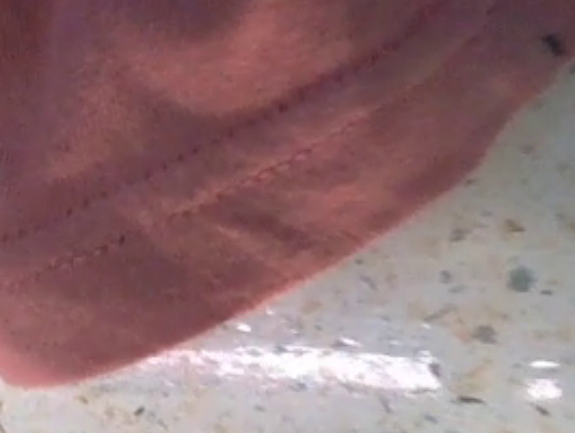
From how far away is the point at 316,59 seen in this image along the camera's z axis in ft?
0.320

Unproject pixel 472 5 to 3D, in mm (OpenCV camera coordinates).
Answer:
(21, -25, 102)

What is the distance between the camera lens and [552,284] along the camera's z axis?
13.4cm

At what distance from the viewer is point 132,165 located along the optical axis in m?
0.104

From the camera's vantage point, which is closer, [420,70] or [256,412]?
[420,70]

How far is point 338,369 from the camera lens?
14.0cm

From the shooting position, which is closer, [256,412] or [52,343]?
[52,343]

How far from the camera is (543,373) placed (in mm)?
138

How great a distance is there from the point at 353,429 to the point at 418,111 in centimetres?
6.2

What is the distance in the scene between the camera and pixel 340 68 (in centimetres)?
9.8

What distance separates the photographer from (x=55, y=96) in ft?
0.339

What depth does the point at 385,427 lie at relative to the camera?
14.3 centimetres

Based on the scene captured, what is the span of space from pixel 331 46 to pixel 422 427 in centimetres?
7.2

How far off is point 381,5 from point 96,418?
3.46 inches

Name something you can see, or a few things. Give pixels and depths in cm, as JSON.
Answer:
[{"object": "stitched hem", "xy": [165, 211], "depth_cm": 10.5}]

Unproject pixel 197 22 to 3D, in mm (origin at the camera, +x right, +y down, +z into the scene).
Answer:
(-10, -22, 97)

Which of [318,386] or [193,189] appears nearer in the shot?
[193,189]

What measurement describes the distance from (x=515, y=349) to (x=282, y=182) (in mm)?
55
